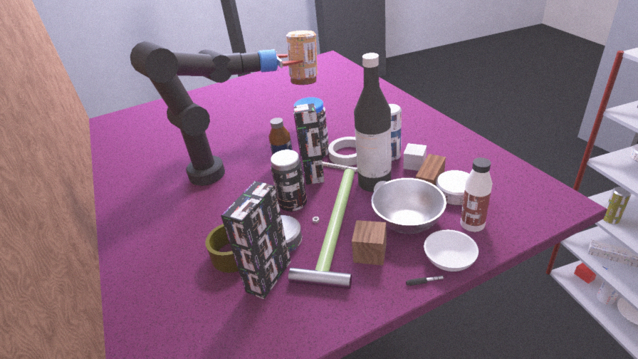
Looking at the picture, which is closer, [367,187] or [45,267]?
[45,267]

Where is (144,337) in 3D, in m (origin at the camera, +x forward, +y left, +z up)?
(0.700, 0.291, -0.265)

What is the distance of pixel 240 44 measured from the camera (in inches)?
94.11

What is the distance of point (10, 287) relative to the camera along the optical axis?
0.456m

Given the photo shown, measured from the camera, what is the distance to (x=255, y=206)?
2.142 feet

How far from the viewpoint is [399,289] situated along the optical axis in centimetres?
72.5

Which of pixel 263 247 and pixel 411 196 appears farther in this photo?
pixel 411 196

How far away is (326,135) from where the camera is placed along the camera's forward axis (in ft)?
3.449

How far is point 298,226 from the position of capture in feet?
2.725

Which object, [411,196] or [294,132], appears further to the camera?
[294,132]

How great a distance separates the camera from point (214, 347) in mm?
672

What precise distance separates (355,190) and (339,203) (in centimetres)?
8.5

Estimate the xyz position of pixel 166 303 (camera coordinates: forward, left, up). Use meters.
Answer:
(0.753, 0.273, -0.223)

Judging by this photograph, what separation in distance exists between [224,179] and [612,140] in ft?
7.850

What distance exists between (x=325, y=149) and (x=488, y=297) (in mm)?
1147

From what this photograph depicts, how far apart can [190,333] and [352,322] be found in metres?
0.270

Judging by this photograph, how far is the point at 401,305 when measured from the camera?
699mm
